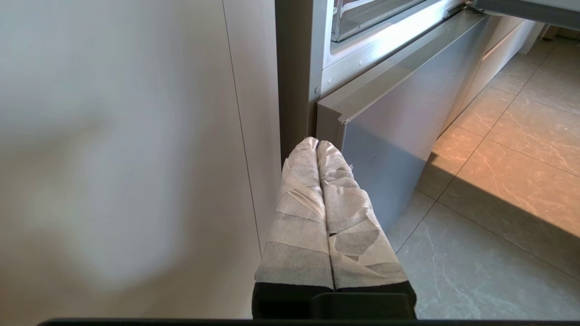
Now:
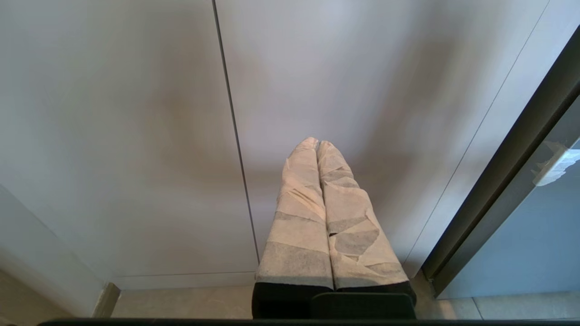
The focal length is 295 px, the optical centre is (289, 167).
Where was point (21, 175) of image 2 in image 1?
out of view
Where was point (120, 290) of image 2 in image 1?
out of view
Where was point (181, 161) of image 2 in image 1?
out of view
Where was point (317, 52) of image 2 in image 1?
[97, 162]
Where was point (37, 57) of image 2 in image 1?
out of view
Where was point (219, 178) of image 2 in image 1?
out of view
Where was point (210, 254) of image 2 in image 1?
out of view
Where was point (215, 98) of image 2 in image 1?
out of view
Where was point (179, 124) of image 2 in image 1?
out of view
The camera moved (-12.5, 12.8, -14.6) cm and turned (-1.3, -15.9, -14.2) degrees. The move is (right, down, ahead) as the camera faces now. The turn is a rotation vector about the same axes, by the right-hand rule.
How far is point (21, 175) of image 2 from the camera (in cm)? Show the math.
In image 1: out of view, so can't triangulate
Depth ~ 56.4 cm
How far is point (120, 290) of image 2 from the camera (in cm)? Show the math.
In image 1: out of view, so can't triangulate
Depth ~ 99.5 cm
